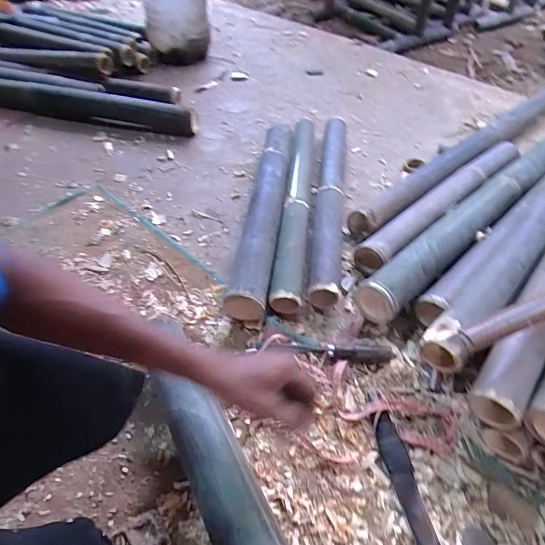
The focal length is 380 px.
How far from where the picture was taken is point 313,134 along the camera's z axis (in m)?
1.089

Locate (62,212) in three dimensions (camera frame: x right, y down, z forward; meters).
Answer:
(-0.481, -0.138, 0.878)

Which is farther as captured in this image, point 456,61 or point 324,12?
point 324,12

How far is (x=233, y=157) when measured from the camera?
106.1cm

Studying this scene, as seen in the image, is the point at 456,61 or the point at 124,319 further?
the point at 456,61

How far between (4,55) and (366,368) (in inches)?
57.02

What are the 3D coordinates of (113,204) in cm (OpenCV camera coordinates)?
(-37.7, -16.1, 91.1)

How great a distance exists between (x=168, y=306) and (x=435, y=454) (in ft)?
1.679

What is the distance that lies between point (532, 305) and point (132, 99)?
1.098 meters

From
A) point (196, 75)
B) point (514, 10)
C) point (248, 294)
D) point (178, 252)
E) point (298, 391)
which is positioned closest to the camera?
point (298, 391)

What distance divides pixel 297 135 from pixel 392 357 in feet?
2.231

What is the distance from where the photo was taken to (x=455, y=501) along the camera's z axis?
0.530 meters

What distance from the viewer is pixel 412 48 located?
205.6cm

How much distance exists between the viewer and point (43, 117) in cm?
112.2

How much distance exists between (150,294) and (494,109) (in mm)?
1233

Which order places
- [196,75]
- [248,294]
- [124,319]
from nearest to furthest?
[124,319], [248,294], [196,75]

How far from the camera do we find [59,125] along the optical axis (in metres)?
1.113

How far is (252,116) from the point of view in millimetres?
1195

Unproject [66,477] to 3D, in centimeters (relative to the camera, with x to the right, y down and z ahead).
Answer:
(-29.2, 29.1, 54.4)

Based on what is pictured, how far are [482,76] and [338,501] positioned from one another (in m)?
2.087

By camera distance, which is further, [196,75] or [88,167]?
[196,75]

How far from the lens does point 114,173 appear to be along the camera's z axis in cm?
97.9

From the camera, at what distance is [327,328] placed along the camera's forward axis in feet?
2.348
